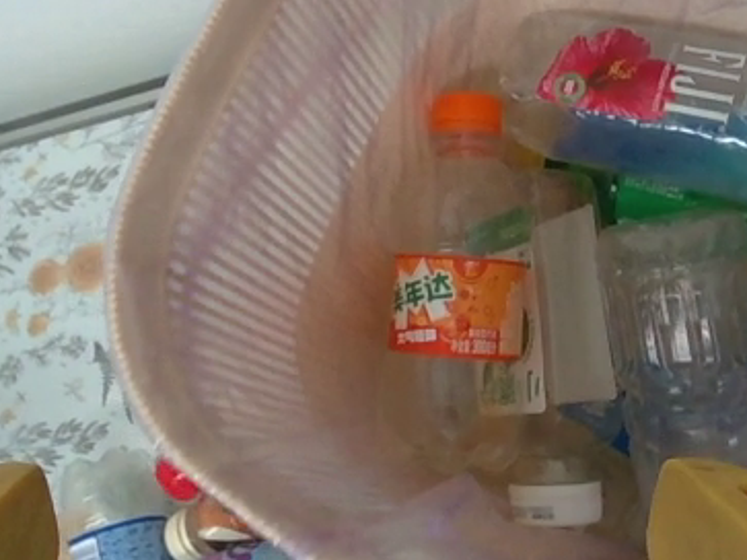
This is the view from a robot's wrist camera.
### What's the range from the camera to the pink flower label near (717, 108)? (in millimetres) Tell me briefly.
Measured from the camera, the pink flower label near (717, 108) is 310mm away.

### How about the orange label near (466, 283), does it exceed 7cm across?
No

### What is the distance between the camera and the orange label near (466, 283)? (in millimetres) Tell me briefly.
The estimated depth of the orange label near (466, 283) from the camera is 325mm.

